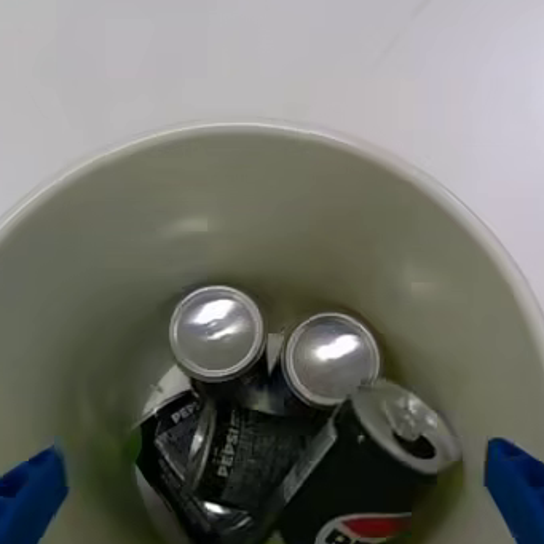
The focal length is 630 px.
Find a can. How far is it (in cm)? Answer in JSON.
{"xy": [367, 476], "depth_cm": 25.0}
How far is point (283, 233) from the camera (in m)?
0.283
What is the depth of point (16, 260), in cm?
22.2
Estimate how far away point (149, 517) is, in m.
0.363
